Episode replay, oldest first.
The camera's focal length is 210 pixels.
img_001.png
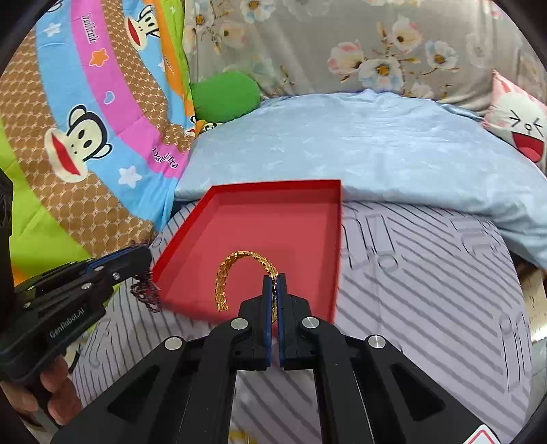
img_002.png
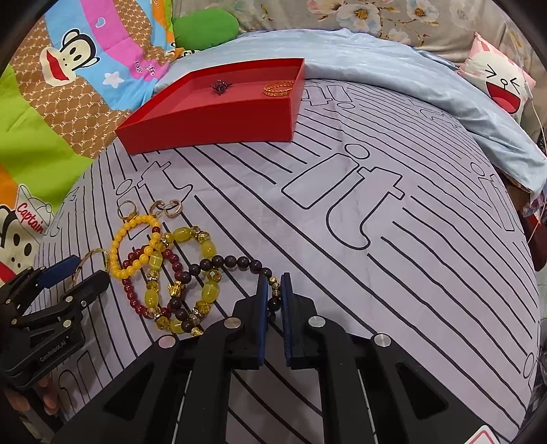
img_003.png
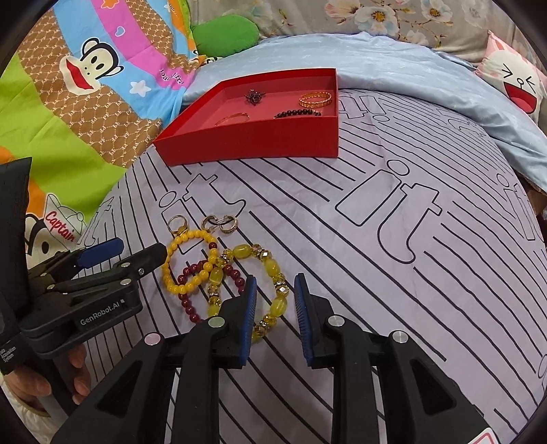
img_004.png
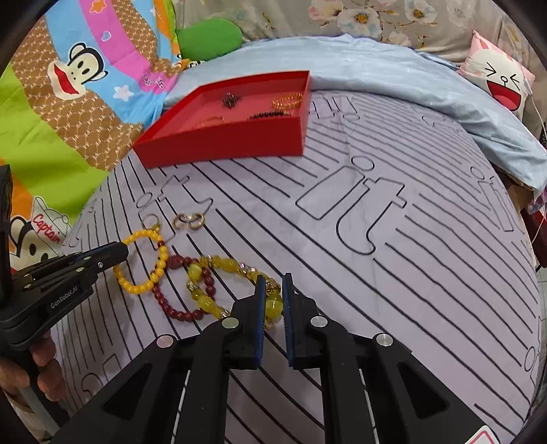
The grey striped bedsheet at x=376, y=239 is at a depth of 156 mm.
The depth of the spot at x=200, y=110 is 379 mm.
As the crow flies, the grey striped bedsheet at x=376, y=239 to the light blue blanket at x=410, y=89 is 368 mm.
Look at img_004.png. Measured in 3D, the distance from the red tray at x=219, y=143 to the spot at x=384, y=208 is 190 mm.
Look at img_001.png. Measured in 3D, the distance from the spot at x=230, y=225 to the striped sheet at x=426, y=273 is 318 mm.
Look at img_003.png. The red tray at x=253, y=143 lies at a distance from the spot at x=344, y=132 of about 120 mm.
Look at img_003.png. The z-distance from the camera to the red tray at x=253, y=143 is 220 mm.
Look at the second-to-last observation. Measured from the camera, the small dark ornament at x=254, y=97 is 347 mm away.
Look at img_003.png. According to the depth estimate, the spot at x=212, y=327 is 73 mm from the camera.
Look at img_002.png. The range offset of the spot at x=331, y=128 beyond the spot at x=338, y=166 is 37 mm.
